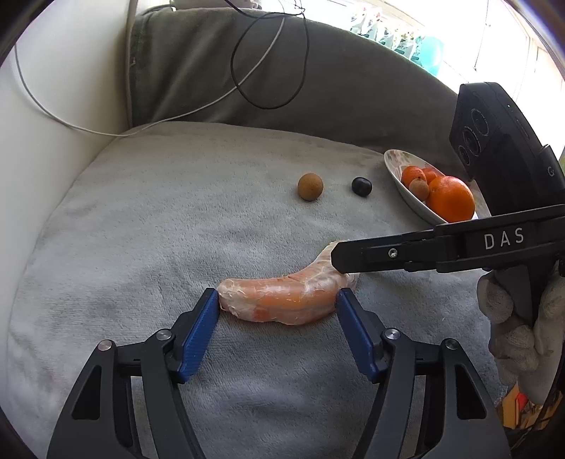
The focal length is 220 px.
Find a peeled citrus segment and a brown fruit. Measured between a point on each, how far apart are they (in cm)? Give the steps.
Peeled citrus segment: at (297, 298), depth ≈ 11.2 cm
Brown fruit: at (310, 185), depth ≈ 19.9 cm
Offset in the image plane ≈ 8.3 cm
Depth offset = 19.9 − 11.2 = 8.7 cm
Distance = √(offset in the image plane² + depth offset²) = √(8.3² + 8.7²) = 12.0 cm
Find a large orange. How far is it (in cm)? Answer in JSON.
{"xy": [450, 198], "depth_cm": 18.6}
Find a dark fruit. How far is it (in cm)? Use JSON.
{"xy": [362, 187], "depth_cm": 22.3}
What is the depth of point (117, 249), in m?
0.127
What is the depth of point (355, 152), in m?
0.306
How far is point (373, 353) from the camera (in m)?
0.066
